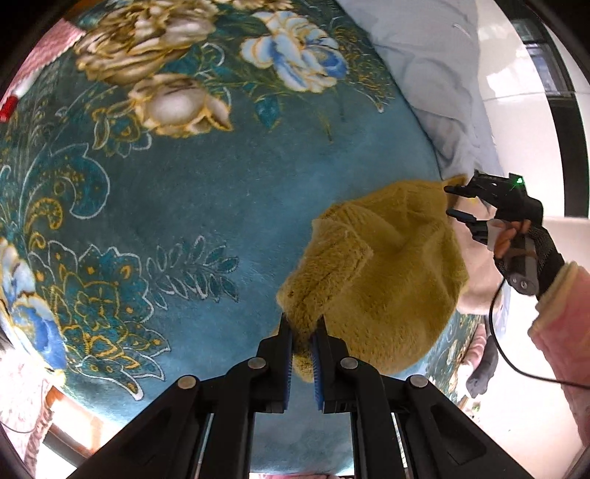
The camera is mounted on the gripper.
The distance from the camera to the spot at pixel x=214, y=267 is twenty-one centimetres.
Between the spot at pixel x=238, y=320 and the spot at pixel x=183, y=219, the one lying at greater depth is the spot at pixel x=238, y=320.
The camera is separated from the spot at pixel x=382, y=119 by thirty-two centimetres.
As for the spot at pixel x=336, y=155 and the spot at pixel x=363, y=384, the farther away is the spot at pixel x=336, y=155.
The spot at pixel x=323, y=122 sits twenty-six centimetres from the camera.
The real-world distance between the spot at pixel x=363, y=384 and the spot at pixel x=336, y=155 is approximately twenty-seven centimetres.
